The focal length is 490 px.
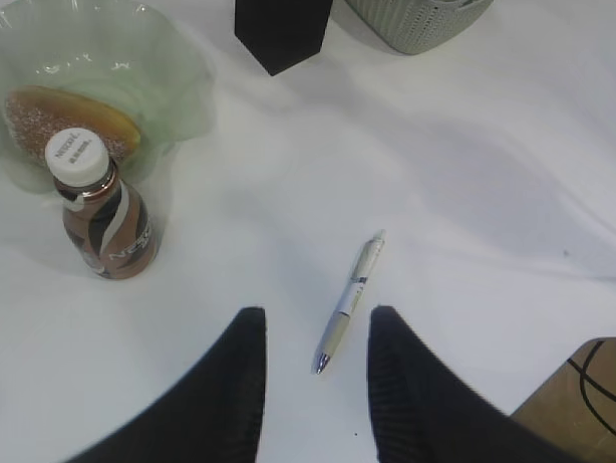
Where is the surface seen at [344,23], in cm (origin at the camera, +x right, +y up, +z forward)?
(4.4, 25.0, 58.7)

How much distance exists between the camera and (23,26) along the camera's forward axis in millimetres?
452

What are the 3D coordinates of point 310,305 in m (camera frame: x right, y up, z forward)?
(0.002, -0.066, 0.444)

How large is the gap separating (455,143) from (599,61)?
261mm

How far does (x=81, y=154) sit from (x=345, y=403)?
28.0 centimetres

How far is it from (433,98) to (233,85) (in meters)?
0.229

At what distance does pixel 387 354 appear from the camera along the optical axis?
3.79 inches

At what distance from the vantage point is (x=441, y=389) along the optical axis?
3.26 inches

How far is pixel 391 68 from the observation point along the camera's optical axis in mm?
573

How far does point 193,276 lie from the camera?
437mm

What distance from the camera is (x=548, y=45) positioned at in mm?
631

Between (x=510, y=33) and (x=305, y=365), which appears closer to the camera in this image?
(x=305, y=365)

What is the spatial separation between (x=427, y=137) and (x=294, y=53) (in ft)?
0.565

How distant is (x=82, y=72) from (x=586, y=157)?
55.4 cm

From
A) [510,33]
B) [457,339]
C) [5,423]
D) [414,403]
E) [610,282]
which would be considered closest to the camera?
[414,403]

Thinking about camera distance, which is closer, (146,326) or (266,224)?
(146,326)

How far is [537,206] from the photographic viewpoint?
0.529 meters

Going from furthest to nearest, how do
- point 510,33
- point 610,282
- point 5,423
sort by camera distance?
point 510,33 > point 610,282 > point 5,423

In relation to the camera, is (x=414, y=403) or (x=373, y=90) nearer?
(x=414, y=403)

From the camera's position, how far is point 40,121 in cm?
40.2

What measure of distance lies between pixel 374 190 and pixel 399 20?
0.636 feet

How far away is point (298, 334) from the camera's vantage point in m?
0.433

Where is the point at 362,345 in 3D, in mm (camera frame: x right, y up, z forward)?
(48, -100, 438)
